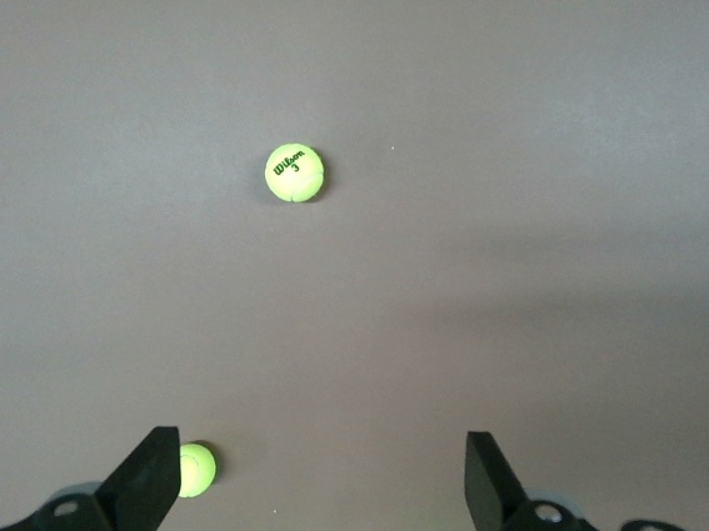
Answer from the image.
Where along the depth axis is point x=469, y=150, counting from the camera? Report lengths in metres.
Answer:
Estimated at 0.61 metres.
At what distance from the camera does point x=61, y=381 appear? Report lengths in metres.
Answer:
Roughly 0.67 metres from the viewpoint.
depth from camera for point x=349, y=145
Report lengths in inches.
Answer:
Point x=349, y=145 sits about 24 inches away.
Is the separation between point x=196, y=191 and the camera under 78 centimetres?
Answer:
yes
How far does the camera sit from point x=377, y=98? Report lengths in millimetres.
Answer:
That's 600 millimetres.
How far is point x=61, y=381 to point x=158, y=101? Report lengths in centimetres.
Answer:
Estimated: 41 centimetres.
